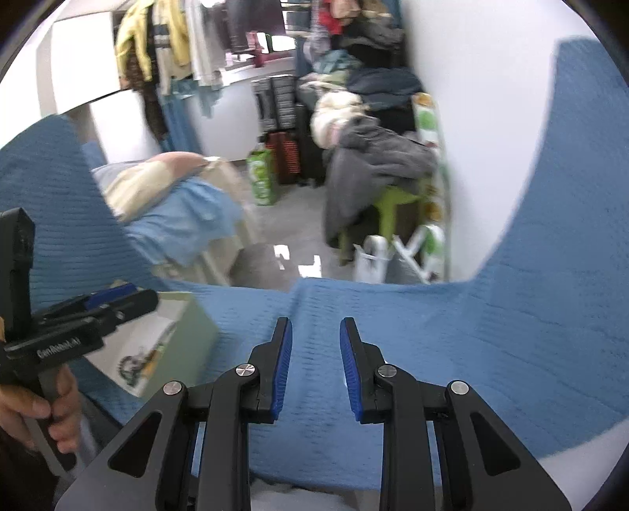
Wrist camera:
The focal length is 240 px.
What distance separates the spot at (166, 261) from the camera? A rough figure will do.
Maybe 23 inches.
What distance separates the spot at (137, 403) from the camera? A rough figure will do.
Maybe 11 inches.
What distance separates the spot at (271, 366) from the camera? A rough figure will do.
Maybe 3 inches.
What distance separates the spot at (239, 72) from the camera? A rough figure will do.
Maybe 61 inches.
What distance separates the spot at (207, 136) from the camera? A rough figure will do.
Maybe 81 inches.
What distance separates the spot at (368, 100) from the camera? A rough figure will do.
Maybe 35 inches.
